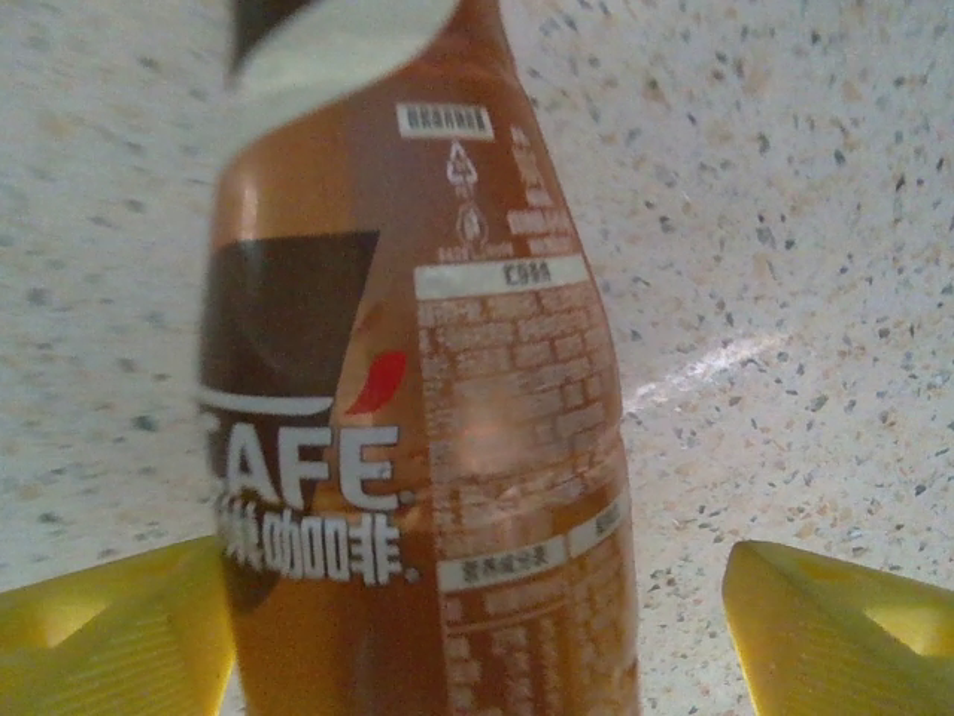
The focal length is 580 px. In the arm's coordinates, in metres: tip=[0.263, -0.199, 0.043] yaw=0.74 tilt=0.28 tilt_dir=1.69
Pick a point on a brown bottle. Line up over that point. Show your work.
Brown bottle: at (447, 448)
Where the gripper would land: (484, 570)
Gap right in the image: about -0.008 m
Gap up in the image: about 0.031 m
Image right, in the arm's axes = (cos(yaw), sin(yaw)) = (cos(0.74), sin(0.74)) = (0.738, 0.674)
Image up, in the arm's axes = (-sin(yaw), cos(yaw)) = (-0.674, 0.738)
Move = gap right * image right + gap up * image up = -0.008 * (0.738, 0.674) + 0.031 * (-0.674, 0.738) = (-0.027, 0.017) m
New position = tip + move = (0.263, -0.199) + (-0.027, 0.017) = (0.236, -0.182) m
Length of the move = sqrt((-0.027)^2 + 0.017^2) = 0.032 m
Lined up before the move (within 0.02 m)? 0.032 >= 0.02, so no
